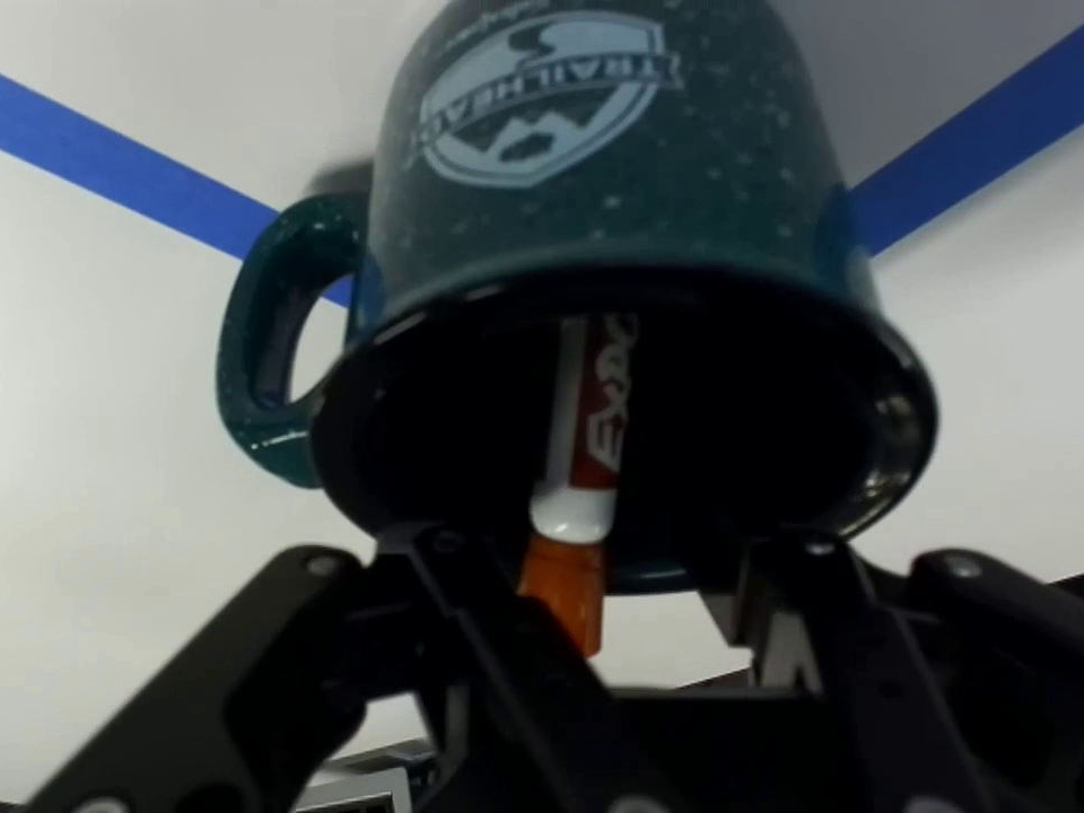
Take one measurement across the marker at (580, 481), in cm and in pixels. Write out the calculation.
True span: about 1.4 cm
Edges: (543, 477), (617, 486)
Span in the image = sqrt((617 - 543)^2 + (486 - 477)^2) = 75 px
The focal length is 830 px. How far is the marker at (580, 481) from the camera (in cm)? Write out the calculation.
Depth = focal length * true span / span in the image = 830 * 1.4 / 75 = 15.5 cm
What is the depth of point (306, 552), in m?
0.12
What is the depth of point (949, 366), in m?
0.26
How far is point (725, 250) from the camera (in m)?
0.10
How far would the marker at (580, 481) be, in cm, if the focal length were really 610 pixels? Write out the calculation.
Depth = focal length * true span / span in the image = 610 * 1.4 / 75 = 11.4 cm
